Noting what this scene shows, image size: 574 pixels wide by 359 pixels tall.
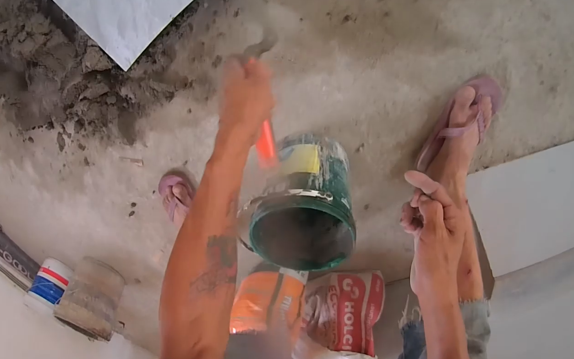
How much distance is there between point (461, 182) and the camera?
450 mm

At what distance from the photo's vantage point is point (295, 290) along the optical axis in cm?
72.2

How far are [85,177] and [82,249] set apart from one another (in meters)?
0.636

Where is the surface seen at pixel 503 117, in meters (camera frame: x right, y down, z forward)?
(0.444, -0.147, 0.447)

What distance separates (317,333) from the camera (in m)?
0.703

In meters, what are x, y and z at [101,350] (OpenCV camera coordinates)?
(-1.630, 1.420, 1.722)

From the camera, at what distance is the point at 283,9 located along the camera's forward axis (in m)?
0.384

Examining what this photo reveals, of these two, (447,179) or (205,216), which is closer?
(205,216)

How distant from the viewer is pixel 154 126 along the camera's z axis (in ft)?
1.836

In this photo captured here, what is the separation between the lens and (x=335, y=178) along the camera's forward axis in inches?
17.72

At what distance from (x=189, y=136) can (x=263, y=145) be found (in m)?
0.282

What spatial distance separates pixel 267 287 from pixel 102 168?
0.574m

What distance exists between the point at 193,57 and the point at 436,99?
445mm

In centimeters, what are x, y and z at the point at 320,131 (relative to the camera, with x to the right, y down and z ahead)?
(6.4, -9.2, 53.5)

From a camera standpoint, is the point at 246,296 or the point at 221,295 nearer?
the point at 221,295

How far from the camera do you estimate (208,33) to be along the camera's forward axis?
423 mm

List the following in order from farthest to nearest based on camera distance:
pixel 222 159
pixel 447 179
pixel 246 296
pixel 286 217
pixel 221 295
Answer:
1. pixel 246 296
2. pixel 286 217
3. pixel 447 179
4. pixel 222 159
5. pixel 221 295

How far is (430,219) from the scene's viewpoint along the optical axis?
0.838 feet

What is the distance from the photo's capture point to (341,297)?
80.3 centimetres

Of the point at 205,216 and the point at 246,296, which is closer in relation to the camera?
the point at 205,216

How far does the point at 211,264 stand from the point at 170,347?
88 mm

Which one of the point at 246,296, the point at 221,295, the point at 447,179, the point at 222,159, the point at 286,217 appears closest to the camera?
the point at 221,295

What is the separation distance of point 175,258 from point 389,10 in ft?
1.469
